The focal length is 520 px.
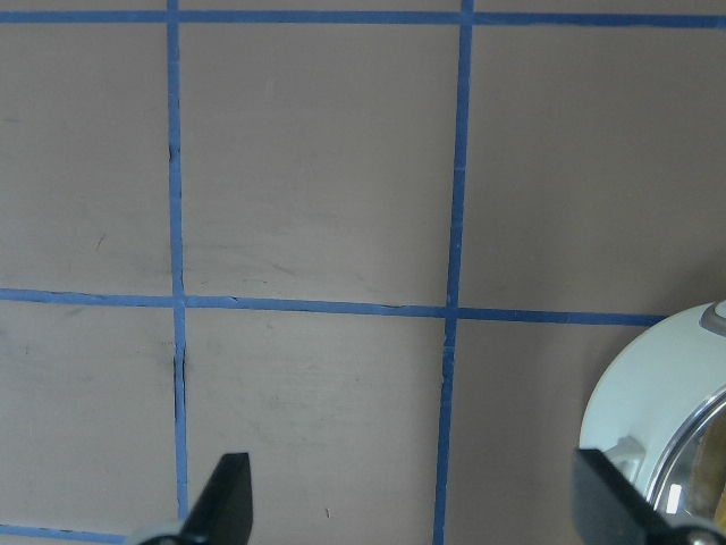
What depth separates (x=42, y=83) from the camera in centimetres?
44.7

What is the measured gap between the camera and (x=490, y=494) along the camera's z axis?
0.471 m

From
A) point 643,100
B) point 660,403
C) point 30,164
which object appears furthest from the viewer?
point 30,164

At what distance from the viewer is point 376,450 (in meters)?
0.473

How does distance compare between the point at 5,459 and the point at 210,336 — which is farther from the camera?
the point at 5,459

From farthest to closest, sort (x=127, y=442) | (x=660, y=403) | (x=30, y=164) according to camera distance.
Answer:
(x=127, y=442) > (x=30, y=164) > (x=660, y=403)

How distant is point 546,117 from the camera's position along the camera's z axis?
0.423 metres

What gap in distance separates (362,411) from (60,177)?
13.20 inches

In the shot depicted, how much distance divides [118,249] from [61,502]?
25.7cm

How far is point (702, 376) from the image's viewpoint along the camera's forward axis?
33.1 centimetres

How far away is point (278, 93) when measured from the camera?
434 mm

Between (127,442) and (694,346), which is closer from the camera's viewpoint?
(694,346)

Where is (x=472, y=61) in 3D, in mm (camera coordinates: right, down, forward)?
(84, -168, 420)

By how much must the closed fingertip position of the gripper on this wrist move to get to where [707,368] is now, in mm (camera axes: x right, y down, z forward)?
(205, 3, 173)

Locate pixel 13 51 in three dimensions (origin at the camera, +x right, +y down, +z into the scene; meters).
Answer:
(-0.303, -0.188, 0.444)

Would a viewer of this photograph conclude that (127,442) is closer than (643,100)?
No

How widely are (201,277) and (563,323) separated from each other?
31.5 cm

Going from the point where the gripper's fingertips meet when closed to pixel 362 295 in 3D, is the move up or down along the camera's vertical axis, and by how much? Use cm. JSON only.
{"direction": "up", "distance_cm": 3.8}

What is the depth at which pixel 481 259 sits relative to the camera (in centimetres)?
44.3

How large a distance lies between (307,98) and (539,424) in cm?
34.2

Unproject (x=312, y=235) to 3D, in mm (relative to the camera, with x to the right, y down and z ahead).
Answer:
(-48, -31, 449)

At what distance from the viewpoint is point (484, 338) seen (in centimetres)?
45.2

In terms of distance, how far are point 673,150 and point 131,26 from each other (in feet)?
1.491

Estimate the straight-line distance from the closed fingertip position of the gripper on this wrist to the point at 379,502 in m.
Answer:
0.354

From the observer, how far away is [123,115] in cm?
44.6

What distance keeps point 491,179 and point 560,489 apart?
28.1cm

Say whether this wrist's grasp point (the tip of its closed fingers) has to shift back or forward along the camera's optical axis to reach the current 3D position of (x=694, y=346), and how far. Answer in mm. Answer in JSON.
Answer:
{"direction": "forward", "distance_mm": 197}
